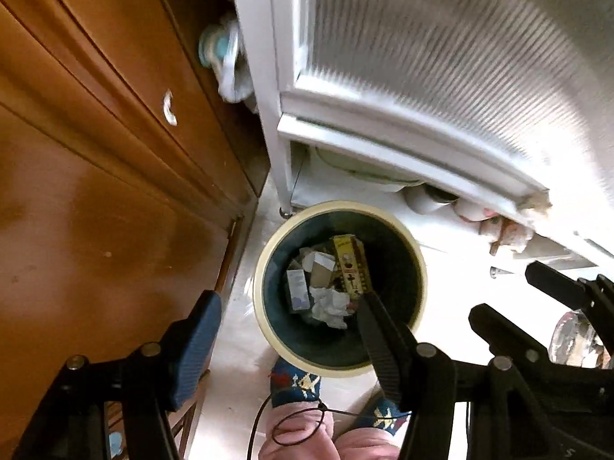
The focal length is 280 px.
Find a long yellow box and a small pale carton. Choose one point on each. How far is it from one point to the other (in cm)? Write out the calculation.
Long yellow box: pixel (350, 265), depth ~ 46.6 cm
Small pale carton: pixel (298, 291), depth ~ 48.5 cm
Gap in the image plane ~ 10.3 cm
Depth gap = 48.5 - 46.6 = 1.9 cm
Total distance = sqrt(gap in the image plane**2 + depth gap**2) = sqrt(10.3**2 + 1.9**2) = 10.5 cm
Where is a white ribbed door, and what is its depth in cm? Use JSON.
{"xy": [455, 74], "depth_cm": 11.5}
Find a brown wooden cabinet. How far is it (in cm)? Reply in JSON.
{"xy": [74, 173], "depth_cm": 10.2}
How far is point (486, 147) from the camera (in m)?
0.155
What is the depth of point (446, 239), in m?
0.471
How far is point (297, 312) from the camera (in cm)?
49.9
